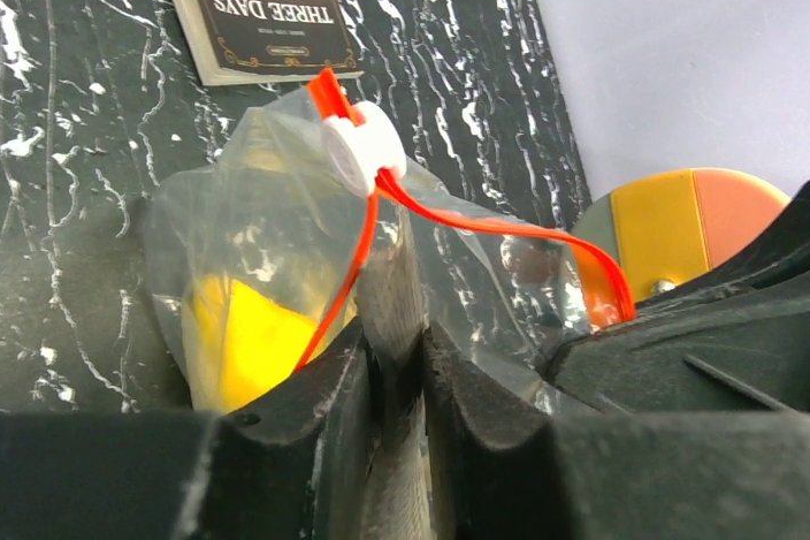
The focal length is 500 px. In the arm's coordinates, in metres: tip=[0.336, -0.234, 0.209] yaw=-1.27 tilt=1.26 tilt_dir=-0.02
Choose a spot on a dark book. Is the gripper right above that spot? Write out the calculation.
Dark book: at (267, 33)
Going straight down, the gripper lands at: (164, 360)
Offset right in the image ≈ 0.039 m
Offset up in the image ≈ 0.236 m
Image right, in the arm's axes = (cos(yaw), sin(yaw)) = (cos(-1.27), sin(-1.27)) = (0.296, -0.955)
Image up, in the arm's axes = (-sin(yaw), cos(yaw)) = (0.955, 0.296)
Move = offset right × image right + offset up × image up = 0.039 × (0.296, -0.955) + 0.236 × (0.955, 0.296) = (0.237, 0.033) m
Goal = tip + move = (0.336, -0.234) + (0.237, 0.033) = (0.573, -0.201) m
Distance to move = √(0.237² + 0.033²) = 0.239 m
Lined up (within 0.02 m)? 0.239 ≥ 0.02, so no
